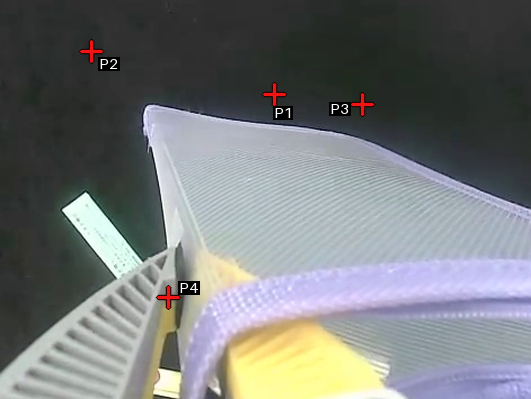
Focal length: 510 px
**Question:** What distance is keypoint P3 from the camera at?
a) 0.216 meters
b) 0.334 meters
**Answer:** b)

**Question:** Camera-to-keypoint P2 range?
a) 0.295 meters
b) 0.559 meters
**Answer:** a)

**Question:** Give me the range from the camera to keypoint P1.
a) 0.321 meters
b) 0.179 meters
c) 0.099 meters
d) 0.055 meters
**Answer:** a)

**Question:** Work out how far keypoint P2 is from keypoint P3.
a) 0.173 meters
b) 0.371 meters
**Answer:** a)

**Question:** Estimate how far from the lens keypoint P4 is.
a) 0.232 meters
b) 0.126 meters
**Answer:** b)

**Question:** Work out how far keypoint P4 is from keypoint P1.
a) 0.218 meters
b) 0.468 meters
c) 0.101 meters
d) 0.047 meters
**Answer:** a)

